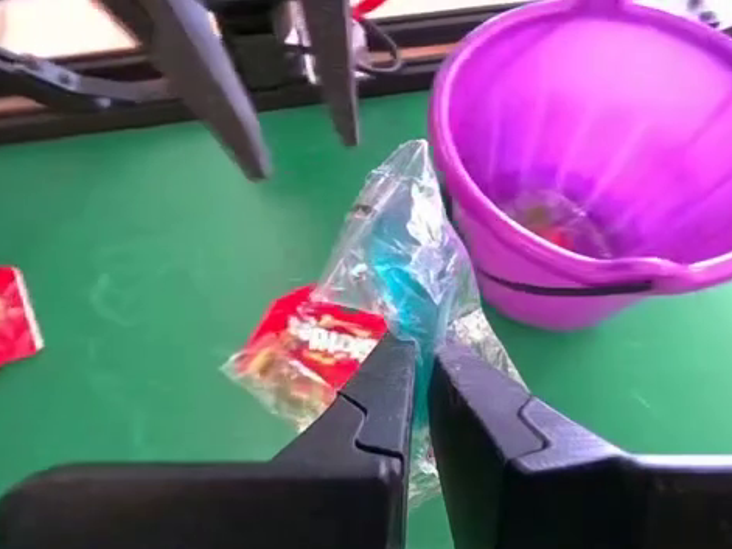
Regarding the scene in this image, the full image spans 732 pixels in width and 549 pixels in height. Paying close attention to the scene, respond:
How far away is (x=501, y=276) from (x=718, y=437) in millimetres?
182

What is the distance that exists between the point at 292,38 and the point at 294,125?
6.4cm

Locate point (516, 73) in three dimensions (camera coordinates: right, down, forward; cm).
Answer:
(8.5, -11.2, 28.0)

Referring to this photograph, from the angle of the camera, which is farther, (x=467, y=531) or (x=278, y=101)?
(x=278, y=101)

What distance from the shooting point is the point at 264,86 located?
0.397m

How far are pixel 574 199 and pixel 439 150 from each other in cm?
17.3

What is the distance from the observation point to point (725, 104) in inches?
9.72

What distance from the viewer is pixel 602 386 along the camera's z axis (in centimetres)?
30.1

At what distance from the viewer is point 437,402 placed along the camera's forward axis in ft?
0.299

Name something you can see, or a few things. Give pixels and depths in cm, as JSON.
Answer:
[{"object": "blue-green sweet", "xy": [400, 285], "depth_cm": 10.6}]

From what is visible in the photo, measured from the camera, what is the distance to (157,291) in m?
0.344

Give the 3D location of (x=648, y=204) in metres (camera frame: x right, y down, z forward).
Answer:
(0.176, -0.044, 0.309)

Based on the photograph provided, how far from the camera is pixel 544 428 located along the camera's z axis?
2.57 inches

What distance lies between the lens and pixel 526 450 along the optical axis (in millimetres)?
60

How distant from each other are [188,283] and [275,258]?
0.060 meters

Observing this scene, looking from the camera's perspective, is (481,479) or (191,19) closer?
(481,479)

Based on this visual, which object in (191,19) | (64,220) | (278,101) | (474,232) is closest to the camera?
(191,19)

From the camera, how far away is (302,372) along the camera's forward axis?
0.304 m
